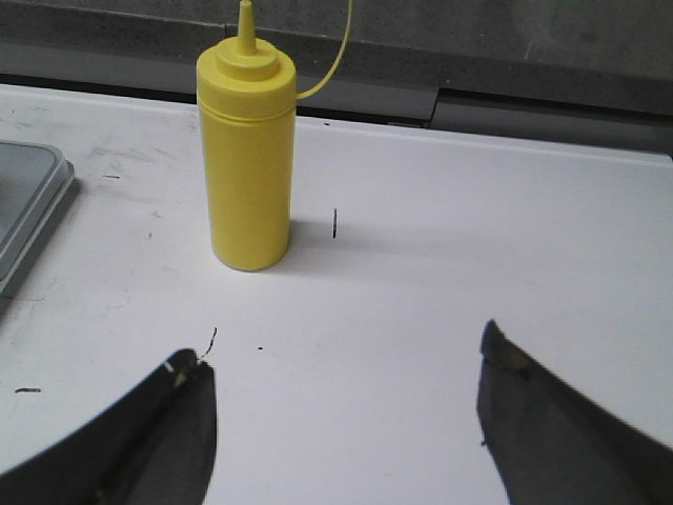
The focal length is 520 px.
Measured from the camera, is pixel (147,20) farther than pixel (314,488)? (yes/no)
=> yes
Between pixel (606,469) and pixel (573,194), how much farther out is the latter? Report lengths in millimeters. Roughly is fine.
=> 473 mm
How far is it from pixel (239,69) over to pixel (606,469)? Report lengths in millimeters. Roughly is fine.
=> 284 mm
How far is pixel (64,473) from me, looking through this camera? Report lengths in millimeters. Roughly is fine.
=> 68 mm
